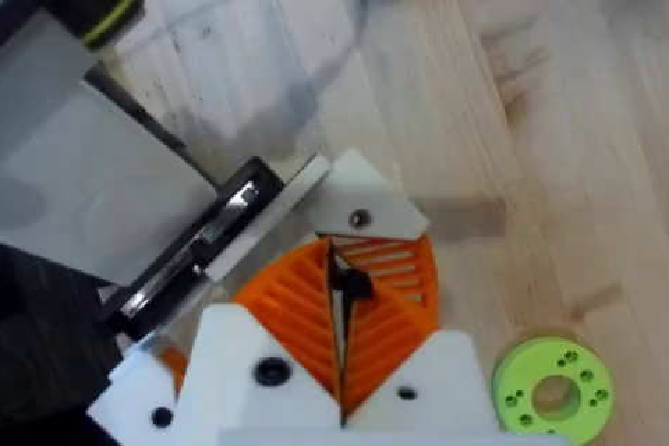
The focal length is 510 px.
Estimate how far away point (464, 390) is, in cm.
14.2
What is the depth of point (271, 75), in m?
0.402
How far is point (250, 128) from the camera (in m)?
0.405
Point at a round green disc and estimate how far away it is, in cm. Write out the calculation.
Pixel: (547, 357)
Edge pixels: (493, 375), (612, 401)
Apparent span = sqrt((612 - 493)^2 + (401 - 375)^2) = 122 px
Actual span: about 9.0 cm
Distance from the camera = focal length * actual span / apparent span = 510 * 9.0 / 122 = 37.6 cm
